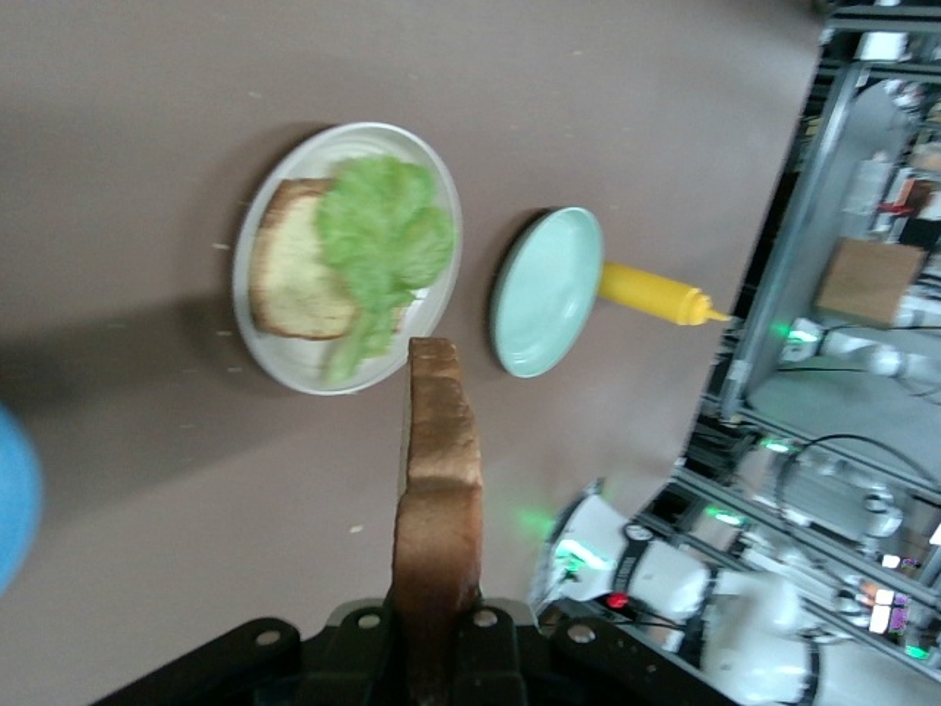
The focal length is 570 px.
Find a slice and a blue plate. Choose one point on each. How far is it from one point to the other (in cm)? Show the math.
Slice: at (299, 297), depth ≈ 38.1 cm
Blue plate: at (550, 275), depth ≈ 66.8 cm
Gap in the image plane ≈ 21.4 cm
Depth gap = 66.8 − 38.1 = 28.7 cm
Straight-line distance = √(gap in the image plane² + depth gap²) = √(21.4² + 28.7²) = 35.8 cm
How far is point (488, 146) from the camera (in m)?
0.51
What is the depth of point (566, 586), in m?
1.09
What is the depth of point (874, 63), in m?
1.73
